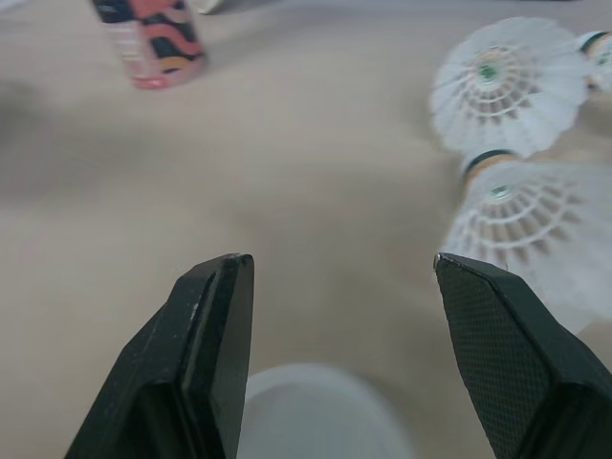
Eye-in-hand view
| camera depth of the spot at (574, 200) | 13.3 cm |
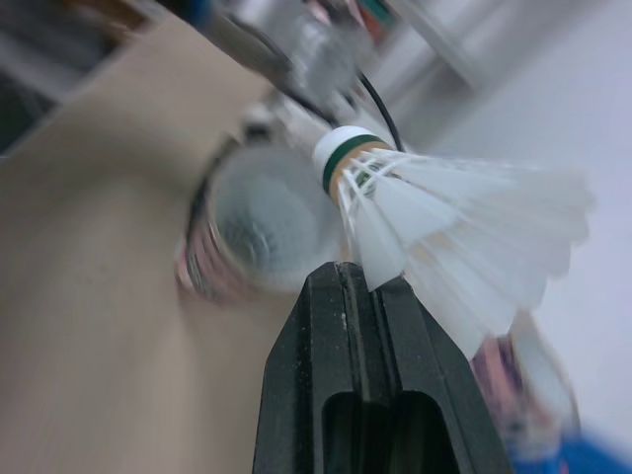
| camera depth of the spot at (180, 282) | 27.8 cm |
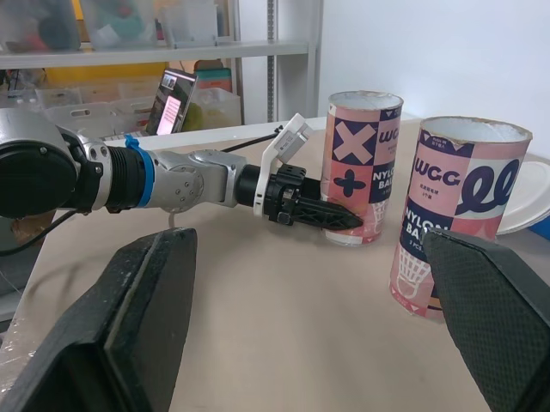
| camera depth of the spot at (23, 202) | 24.3 cm |
